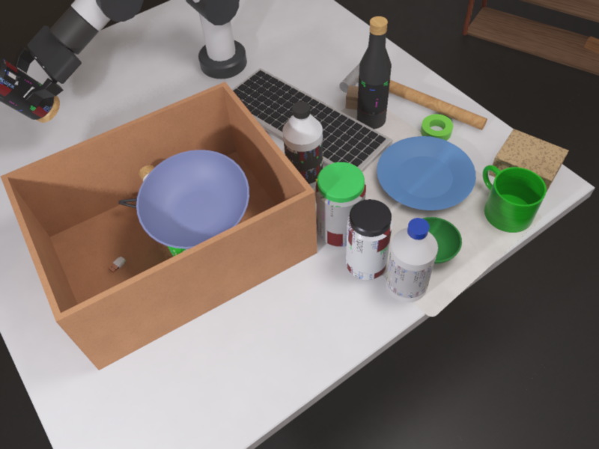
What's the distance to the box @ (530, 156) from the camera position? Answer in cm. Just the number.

103.5

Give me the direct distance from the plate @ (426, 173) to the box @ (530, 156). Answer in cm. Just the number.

18.6

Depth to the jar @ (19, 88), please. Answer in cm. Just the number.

100.5

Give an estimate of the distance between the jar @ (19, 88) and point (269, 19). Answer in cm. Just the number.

63.4

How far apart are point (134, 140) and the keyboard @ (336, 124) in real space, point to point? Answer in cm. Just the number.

40.0

